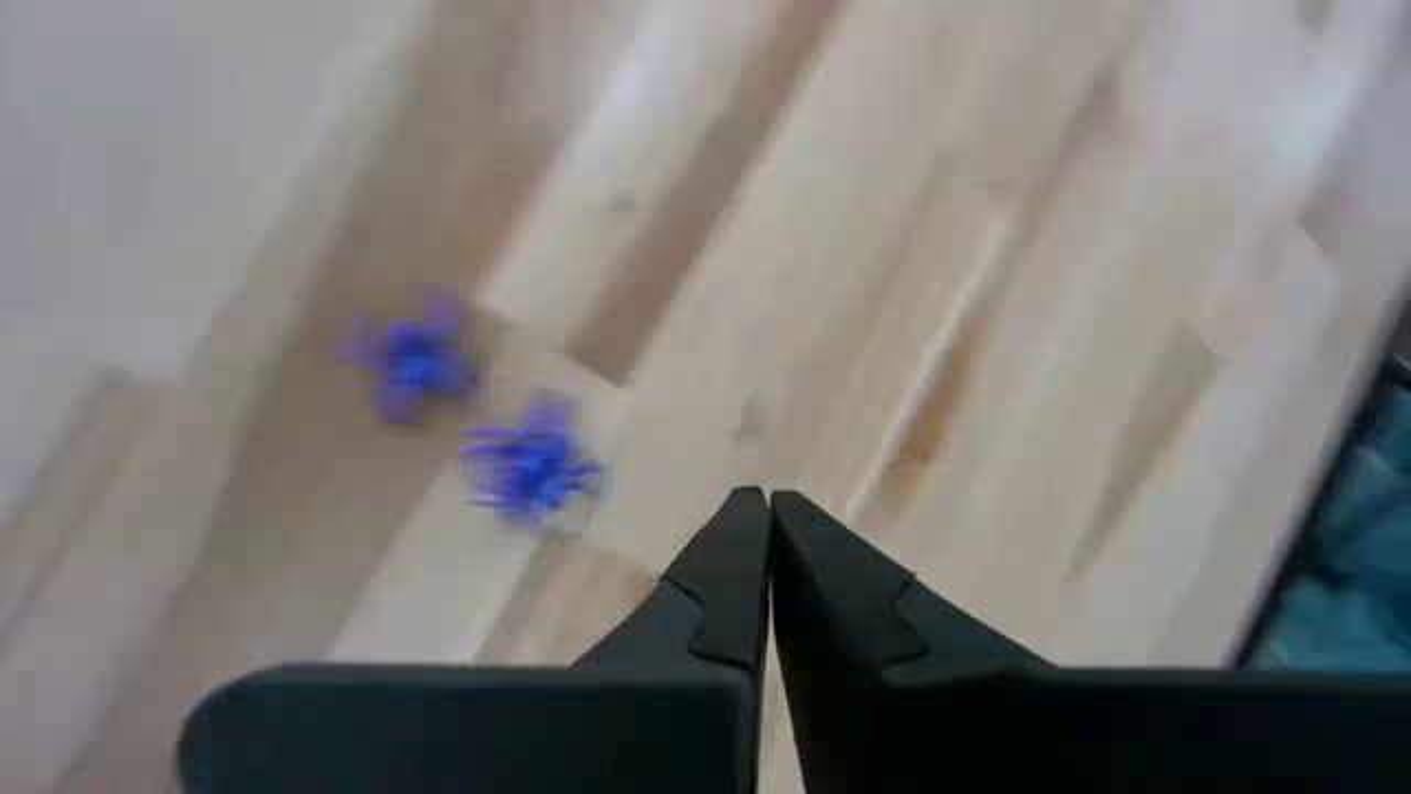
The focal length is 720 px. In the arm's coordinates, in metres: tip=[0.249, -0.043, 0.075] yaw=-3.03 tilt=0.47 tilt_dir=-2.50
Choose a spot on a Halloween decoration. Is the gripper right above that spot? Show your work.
Halloween decoration: pixel (525, 466)
Going straight down, the gripper lands at: (614, 439)
Error right in the image ≈ -0.024 m
Error up in the image ≈ -0.005 m
Image right, in the arm's axes = (cos(yaw), sin(yaw)) = (cos(-3.03), sin(-3.03)) = (-0.994, -0.111)
Image up, in the arm's axes = (-sin(yaw), cos(yaw)) = (0.111, -0.994)
Move = error right × image right + error up × image up = -0.024 × (-0.994, -0.111) + (-0.005) × (0.111, -0.994) = (0.023, 0.008) m
New position = tip + move = (0.249, -0.043) + (0.023, 0.008) = (0.272, -0.035) m
Distance to move = √(0.023² + 0.008²) = 0.024 m
Lined up (within 0.02 m)? 0.024 ≥ 0.02, so no
